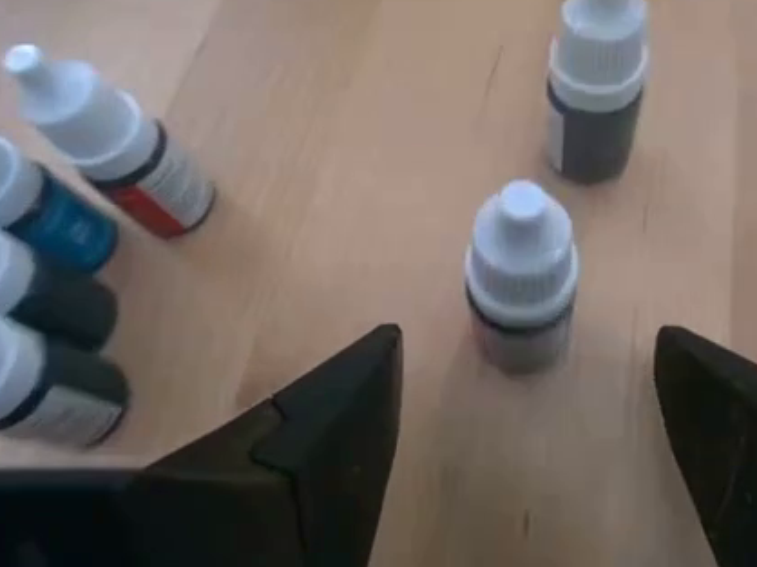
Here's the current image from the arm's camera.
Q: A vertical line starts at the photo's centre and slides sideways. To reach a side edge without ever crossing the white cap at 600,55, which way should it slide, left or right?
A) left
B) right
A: A
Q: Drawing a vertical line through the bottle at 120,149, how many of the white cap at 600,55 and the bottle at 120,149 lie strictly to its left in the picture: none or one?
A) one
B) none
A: B
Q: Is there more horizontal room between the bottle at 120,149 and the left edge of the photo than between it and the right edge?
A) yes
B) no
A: B
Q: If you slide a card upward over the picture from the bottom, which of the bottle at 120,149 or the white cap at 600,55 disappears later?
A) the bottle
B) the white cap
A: B
